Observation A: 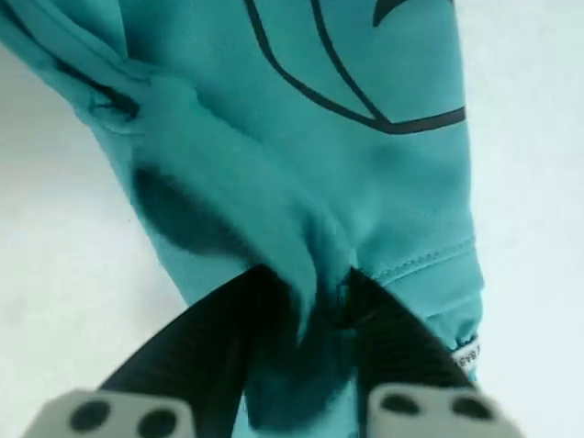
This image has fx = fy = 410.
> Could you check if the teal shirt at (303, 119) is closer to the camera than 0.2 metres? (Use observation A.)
yes
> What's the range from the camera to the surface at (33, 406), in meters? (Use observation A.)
0.164
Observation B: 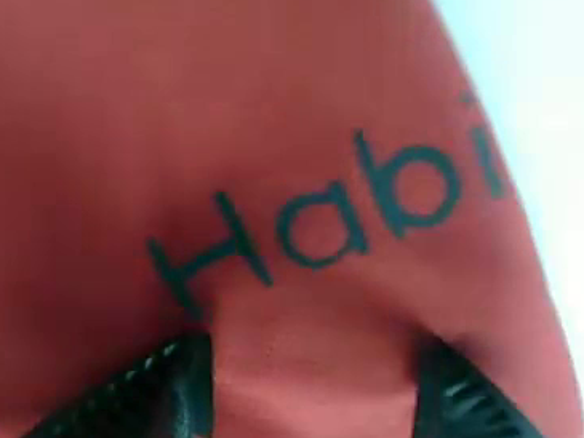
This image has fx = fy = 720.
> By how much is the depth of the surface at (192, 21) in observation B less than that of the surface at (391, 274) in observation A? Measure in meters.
0.036
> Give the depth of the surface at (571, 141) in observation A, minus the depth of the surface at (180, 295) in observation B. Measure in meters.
0.041
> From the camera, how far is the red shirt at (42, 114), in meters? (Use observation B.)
0.117
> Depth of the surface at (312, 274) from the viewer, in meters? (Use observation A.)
0.140
